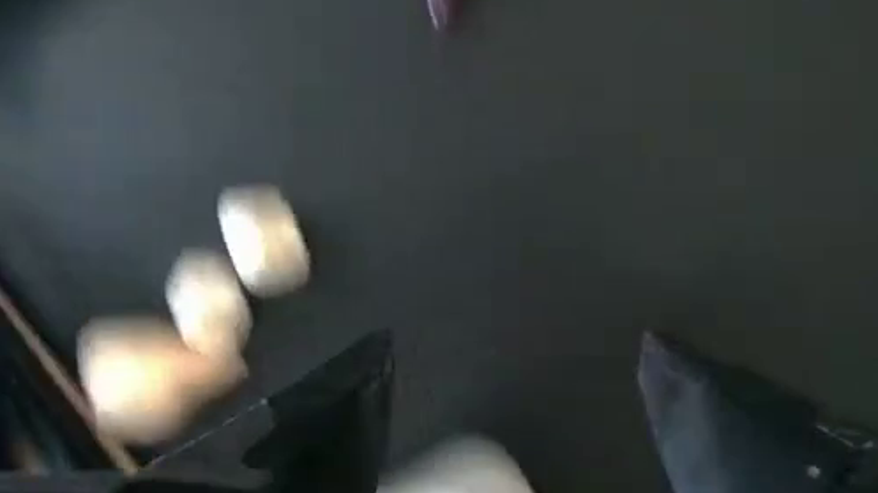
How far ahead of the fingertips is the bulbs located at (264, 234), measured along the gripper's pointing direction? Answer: 15.8 centimetres
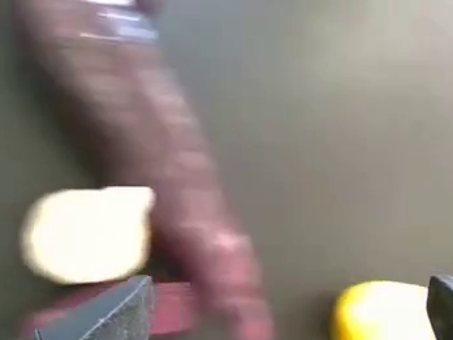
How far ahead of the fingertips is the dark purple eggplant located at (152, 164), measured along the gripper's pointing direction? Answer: 5.6 centimetres
